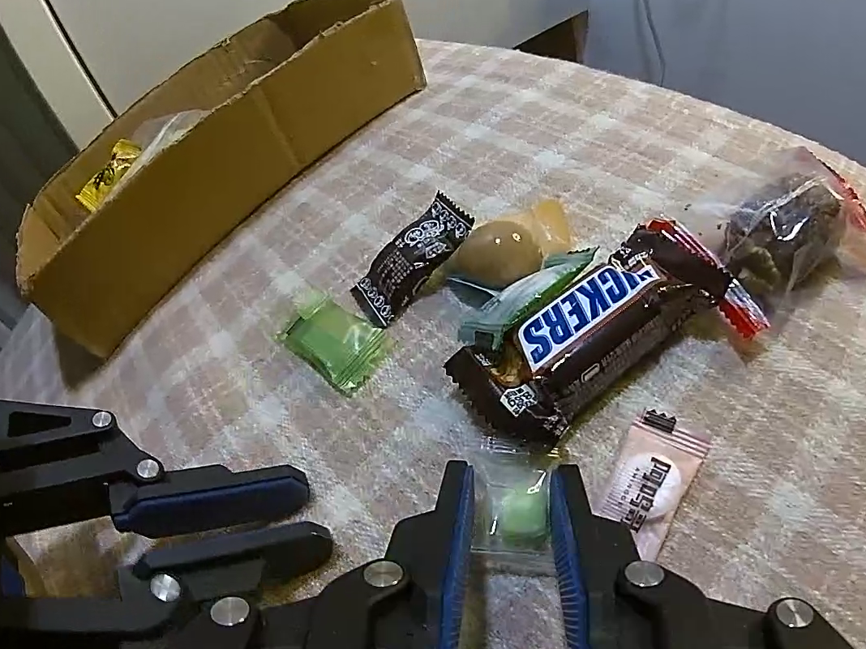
[INFO] the small dark packet seen at (405, 262) size along longest axis (centimetres): 5
[INFO] the green packet seen at (341, 347) camera depth (centimetres): 17
[INFO] distance between the box seen at (306, 76) and the small dark packet seen at (405, 262) (centimetres): 13
[INFO] farther from camera (the yellow packet seen at (126, 152) vs the small dark packet seen at (405, 262)): yellow packet
